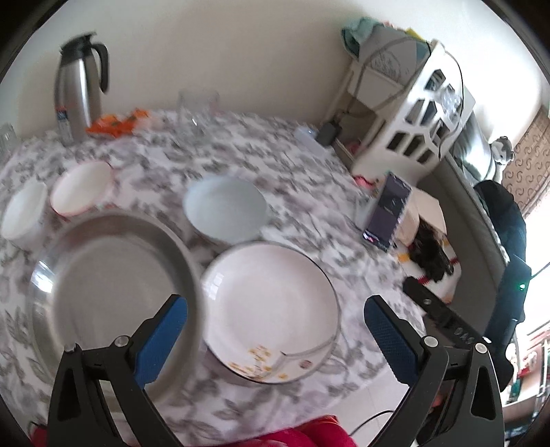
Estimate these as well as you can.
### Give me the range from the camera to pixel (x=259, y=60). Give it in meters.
Looks like 0.435 m.

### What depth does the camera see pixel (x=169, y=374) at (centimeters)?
I'd estimate 15.2 cm.

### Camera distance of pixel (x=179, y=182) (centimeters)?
Maybe 33.2 cm.

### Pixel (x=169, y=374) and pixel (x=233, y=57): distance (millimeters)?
About 666 mm.

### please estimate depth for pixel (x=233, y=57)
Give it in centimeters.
Looks like 40.8 cm.

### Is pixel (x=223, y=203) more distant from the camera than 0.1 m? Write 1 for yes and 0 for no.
1

